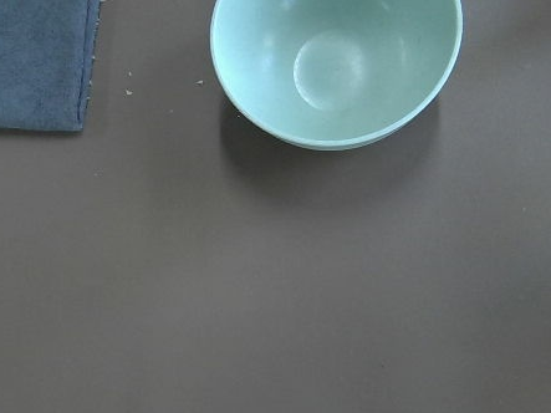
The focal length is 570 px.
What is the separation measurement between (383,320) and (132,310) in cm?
15.4

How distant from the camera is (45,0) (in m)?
0.396

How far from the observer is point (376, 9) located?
0.352 meters

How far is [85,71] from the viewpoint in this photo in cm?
38.7

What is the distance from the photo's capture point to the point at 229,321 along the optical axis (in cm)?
34.5

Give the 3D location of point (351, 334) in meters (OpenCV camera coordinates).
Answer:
(0.044, 0.075, 0.334)

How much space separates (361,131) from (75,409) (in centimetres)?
24.2

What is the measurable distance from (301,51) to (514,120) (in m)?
0.133

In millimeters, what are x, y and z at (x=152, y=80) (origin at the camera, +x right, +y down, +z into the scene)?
(-82, -84, 385)

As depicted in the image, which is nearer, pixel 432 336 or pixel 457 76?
pixel 432 336

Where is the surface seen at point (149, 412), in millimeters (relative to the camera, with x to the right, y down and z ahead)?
(-76, 125, 341)

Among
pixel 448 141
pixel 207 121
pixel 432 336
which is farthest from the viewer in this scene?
pixel 207 121

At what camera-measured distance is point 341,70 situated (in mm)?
357

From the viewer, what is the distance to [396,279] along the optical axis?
33.7cm

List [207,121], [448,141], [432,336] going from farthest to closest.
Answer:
1. [207,121]
2. [448,141]
3. [432,336]

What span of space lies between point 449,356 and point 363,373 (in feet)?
0.162

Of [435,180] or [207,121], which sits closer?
[435,180]

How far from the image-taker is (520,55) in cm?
35.3

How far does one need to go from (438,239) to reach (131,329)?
19.4 cm

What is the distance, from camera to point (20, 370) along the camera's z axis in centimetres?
35.8

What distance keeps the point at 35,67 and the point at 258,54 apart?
154mm

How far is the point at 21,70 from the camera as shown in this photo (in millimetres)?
388
